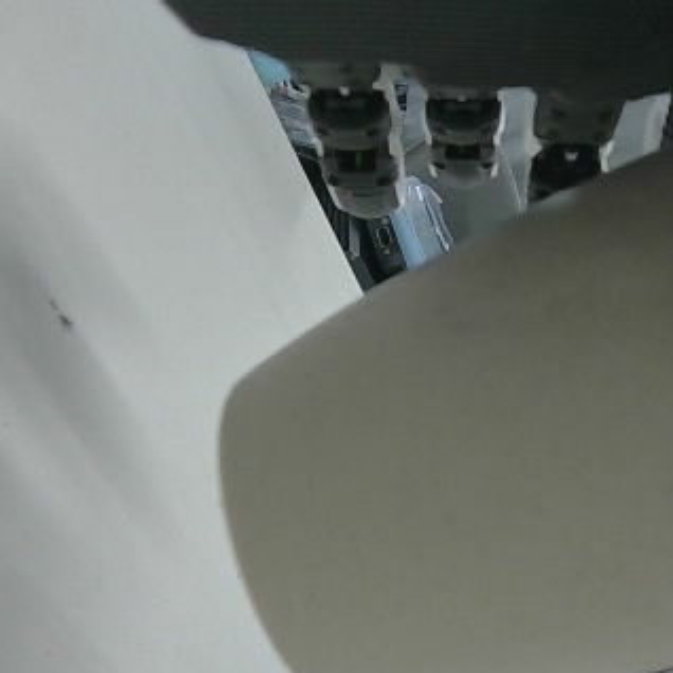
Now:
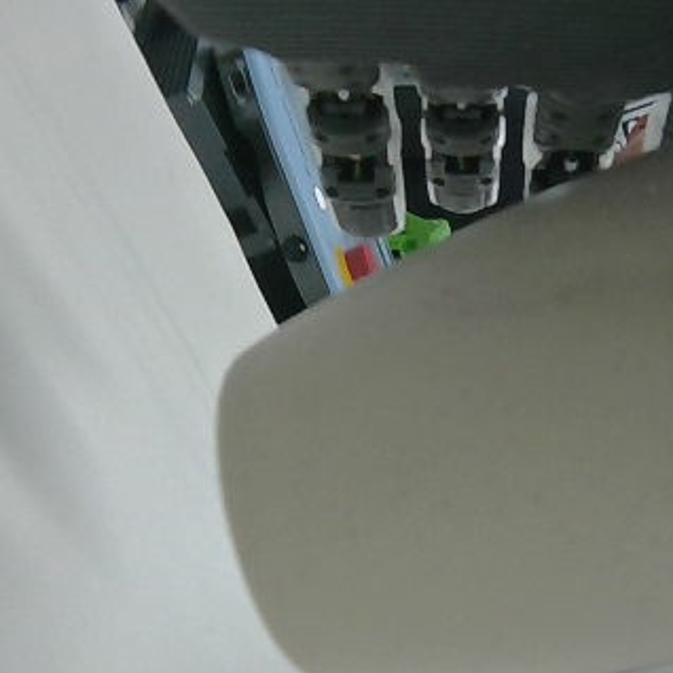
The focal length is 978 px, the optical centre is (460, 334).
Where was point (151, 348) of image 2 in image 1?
hidden
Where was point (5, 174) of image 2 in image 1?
hidden
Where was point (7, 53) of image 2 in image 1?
[290, 284]
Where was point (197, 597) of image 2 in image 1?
hidden
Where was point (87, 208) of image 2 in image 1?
hidden
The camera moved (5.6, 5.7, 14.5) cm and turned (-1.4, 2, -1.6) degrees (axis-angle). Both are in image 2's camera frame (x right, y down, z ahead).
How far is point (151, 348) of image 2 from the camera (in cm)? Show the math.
In image 1: hidden, so can't triangulate
Depth ≈ 37.7 cm
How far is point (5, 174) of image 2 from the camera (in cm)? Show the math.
In image 1: hidden, so can't triangulate
Depth ≈ 31.1 cm
